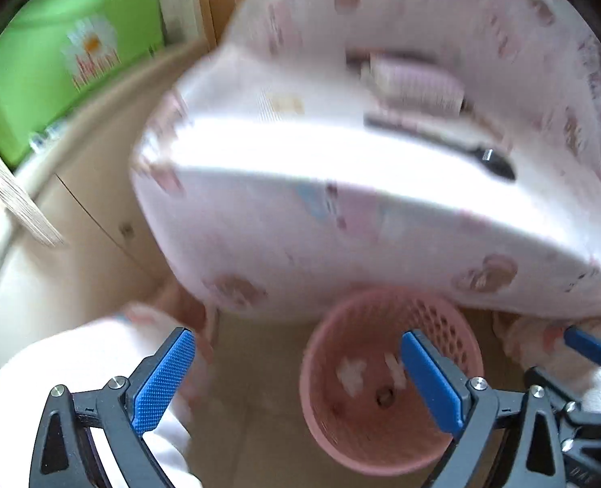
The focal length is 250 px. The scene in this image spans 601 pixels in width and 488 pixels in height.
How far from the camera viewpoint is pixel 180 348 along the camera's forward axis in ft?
0.295

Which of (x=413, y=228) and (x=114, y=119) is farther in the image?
(x=114, y=119)

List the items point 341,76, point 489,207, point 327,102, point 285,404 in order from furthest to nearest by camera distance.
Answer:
1. point 285,404
2. point 341,76
3. point 327,102
4. point 489,207

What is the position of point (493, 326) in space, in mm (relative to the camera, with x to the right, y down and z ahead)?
(483, 195, 452)

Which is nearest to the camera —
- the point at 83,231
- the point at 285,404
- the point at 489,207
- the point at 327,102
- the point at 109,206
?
the point at 489,207

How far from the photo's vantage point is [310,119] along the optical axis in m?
0.147

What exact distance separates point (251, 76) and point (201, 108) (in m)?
0.059

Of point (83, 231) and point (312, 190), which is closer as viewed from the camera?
point (312, 190)

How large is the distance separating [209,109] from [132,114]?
261 mm

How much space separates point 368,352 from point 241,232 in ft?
1.305

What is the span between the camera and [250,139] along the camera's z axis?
0.443 feet

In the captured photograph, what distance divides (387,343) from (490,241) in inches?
15.28

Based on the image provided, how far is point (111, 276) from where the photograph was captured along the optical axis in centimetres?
30.8

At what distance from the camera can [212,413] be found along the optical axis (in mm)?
388

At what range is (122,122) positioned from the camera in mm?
273

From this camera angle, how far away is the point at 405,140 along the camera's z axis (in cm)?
13.4

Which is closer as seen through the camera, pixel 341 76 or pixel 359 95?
pixel 359 95

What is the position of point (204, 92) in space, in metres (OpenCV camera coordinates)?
(-0.071, -0.115, 0.152)

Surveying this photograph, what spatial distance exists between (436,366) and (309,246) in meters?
0.109

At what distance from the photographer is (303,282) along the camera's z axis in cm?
30.4

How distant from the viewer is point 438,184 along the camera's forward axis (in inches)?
4.43

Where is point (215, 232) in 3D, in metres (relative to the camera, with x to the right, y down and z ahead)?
(-0.064, -0.009, 0.181)

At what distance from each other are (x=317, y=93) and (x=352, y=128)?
6.0 cm
